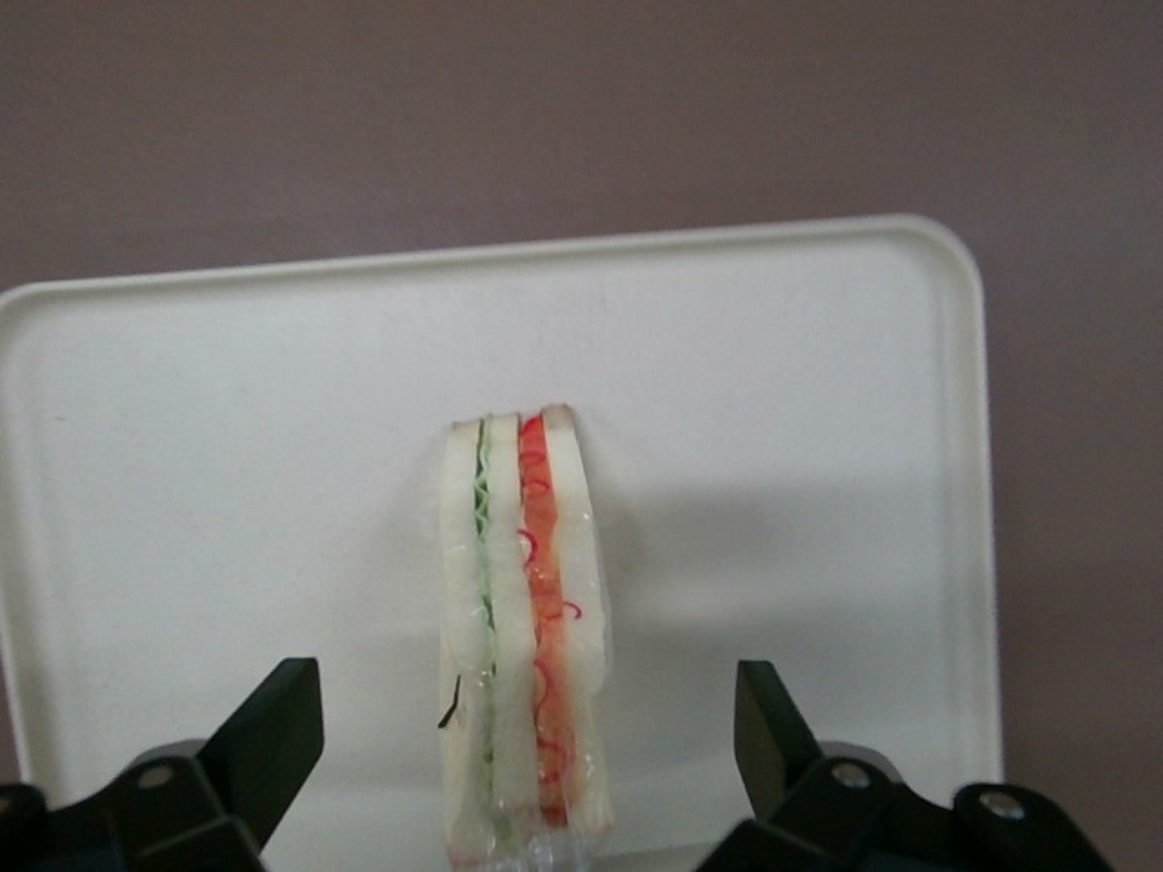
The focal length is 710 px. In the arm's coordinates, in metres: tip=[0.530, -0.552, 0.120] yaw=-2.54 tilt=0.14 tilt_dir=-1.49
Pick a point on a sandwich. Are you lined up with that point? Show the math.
Sandwich: pixel (526, 627)
Where the gripper would land: (534, 608)
Error right in the image ~ -0.003 m
Error up in the image ~ -0.006 m
Image right, in the arm's axes = (cos(yaw), sin(yaw)) = (cos(-2.54), sin(-2.54)) = (-0.824, -0.566)
Image up, in the arm's axes = (-sin(yaw), cos(yaw)) = (0.566, -0.824)
Move = error right * image right + error up * image up = -0.003 * (-0.824, -0.566) + (-0.006) * (0.566, -0.824) = (-0.001, 0.007) m
Target = tip + move = (0.530, -0.552) + (-0.001, 0.007) = (0.529, -0.545) m
Distance to move = sqrt((-0.001)**2 + 0.007**2) = 0.007 m
Lined up (within 0.02 m)? 0.007 < 0.02, so yes
